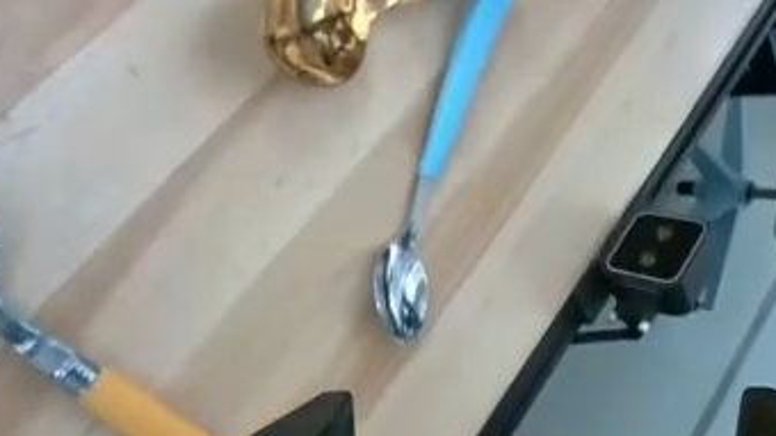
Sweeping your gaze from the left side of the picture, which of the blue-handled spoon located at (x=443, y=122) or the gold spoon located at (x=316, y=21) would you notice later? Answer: The blue-handled spoon.
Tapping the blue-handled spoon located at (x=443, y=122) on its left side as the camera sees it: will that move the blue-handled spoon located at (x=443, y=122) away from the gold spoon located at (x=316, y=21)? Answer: Yes.
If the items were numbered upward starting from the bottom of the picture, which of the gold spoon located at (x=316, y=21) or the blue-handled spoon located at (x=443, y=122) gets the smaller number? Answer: The blue-handled spoon.
